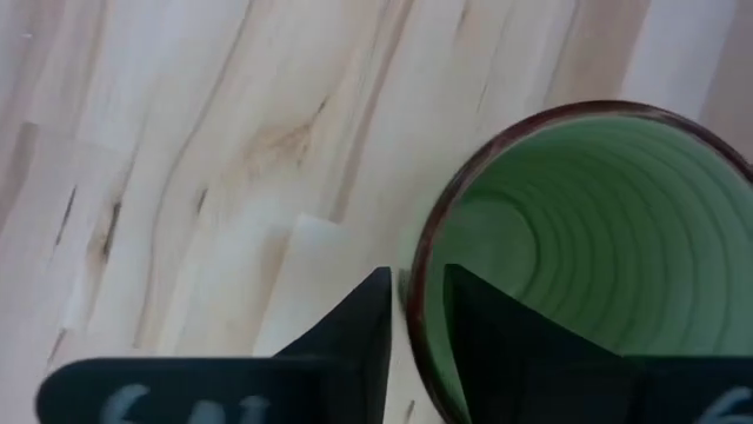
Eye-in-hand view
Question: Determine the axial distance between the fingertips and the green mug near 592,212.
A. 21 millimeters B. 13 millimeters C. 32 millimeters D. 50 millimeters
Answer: C. 32 millimeters

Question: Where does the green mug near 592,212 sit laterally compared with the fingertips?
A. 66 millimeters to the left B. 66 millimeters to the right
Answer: B. 66 millimeters to the right

